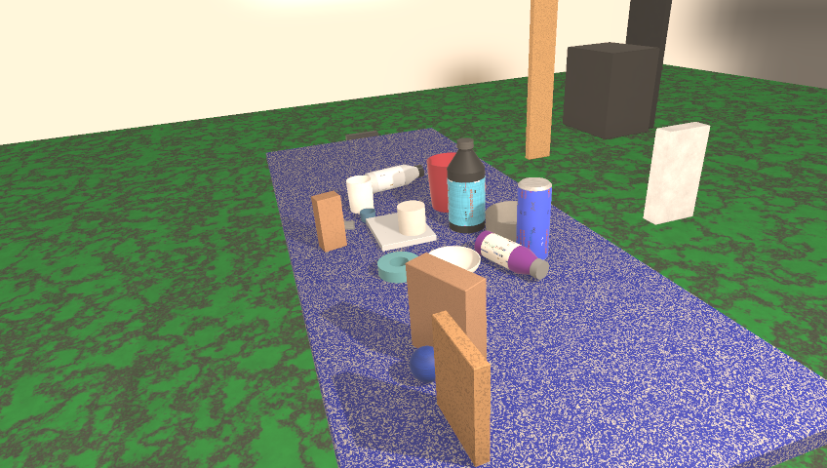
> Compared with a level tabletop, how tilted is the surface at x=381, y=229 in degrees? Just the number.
0
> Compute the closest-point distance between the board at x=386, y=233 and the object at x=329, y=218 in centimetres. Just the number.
5.5
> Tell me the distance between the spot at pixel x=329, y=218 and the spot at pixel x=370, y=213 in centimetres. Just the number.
16.0
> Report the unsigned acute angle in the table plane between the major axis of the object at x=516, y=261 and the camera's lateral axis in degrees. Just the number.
53
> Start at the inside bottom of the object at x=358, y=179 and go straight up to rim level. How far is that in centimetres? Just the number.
5.9
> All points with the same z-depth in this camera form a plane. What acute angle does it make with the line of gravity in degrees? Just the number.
26
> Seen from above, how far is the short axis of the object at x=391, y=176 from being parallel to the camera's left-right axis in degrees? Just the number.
63
